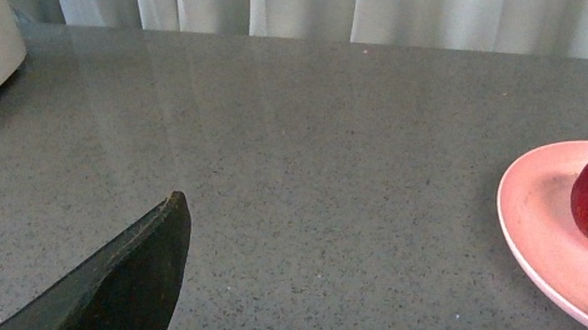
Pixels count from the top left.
Viewed in portrait after a clockwise quarter-turn, does the plate near x=547, y=244 lie toward the bottom or top?
1) bottom
2) top
1
Scanning the photo from its right edge to its left, does the centre come after or before the plate near x=547, y=244?
1) before
2) after
2
